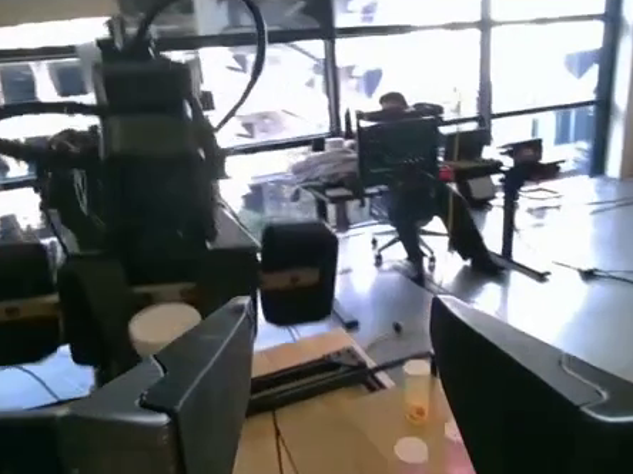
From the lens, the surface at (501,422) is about 0.08 metres away.
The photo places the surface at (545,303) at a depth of 2.65 metres.
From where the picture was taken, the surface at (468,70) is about 4.06 metres away.
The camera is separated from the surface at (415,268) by 3.26 metres.
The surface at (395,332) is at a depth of 2.54 metres.
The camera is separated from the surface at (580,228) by 3.61 metres.
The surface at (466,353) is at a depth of 0.09 metres.
